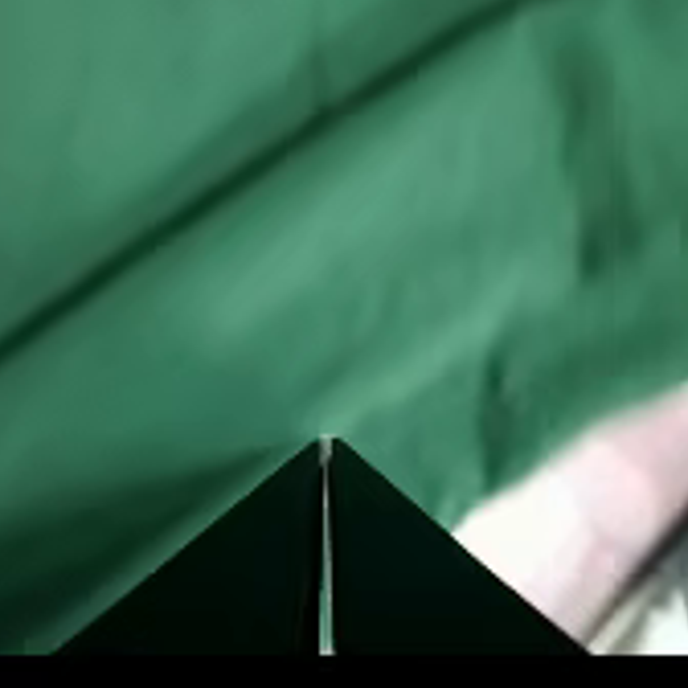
Input: I'd like the distance from the camera to the surface at x=559, y=464. I need it in meters. Number only.
Output: 0.340
Input: Distance from camera to the surface at x=685, y=530: does it exceed 0.2 meters?
Output: Yes.
Input: From the camera, how far is the surface at x=649, y=513, in meters? Number only.
Output: 0.381
Input: I'm checking: the surface at x=685, y=432 further than 0.5 meters from the camera?
Output: No.
Input: What depth would a depth sensor at the camera report for the surface at x=587, y=550, in meters? Number only.
Output: 0.363
Input: In this picture, how far from the camera is the surface at x=550, y=477, in meters? Number only.
Output: 0.339
